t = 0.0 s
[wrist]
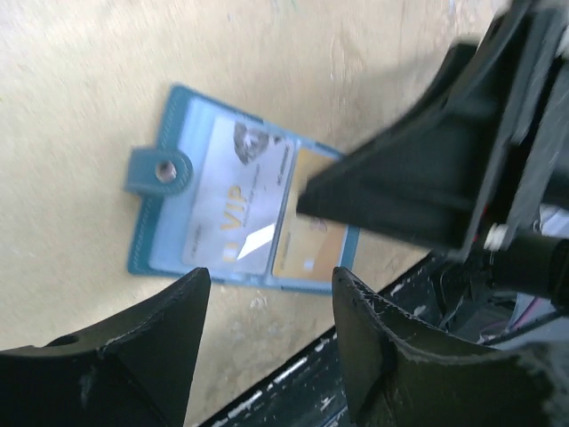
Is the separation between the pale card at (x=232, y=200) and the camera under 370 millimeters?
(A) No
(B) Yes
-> B
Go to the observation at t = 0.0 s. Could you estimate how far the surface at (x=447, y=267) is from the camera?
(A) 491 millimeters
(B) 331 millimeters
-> B
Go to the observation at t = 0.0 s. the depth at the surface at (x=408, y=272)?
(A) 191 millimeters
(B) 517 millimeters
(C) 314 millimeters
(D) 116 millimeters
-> C
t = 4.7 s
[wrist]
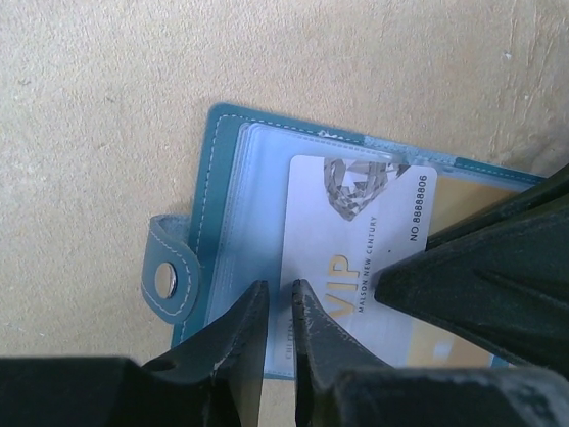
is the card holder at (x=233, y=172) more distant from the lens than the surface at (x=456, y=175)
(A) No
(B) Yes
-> A
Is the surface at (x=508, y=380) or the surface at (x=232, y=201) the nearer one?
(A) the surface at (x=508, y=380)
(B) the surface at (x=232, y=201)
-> A
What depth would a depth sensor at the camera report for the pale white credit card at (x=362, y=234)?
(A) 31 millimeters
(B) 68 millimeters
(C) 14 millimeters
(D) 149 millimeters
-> D
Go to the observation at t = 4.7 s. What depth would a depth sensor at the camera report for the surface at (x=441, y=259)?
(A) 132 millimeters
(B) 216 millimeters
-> A
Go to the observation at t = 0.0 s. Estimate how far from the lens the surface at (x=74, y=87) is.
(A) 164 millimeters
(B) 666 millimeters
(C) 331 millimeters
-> A
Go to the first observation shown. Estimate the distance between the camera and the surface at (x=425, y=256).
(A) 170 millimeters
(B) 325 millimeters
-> B
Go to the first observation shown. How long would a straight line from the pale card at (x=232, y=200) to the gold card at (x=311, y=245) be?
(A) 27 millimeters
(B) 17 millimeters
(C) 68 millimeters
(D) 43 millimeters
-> C
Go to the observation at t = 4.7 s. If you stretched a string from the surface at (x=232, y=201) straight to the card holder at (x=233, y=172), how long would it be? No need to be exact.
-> 10 millimeters.
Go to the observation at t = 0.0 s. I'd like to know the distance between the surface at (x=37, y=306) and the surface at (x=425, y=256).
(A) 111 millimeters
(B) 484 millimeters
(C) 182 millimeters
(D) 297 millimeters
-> D
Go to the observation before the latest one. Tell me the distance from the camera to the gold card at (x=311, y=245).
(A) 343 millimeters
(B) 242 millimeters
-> B
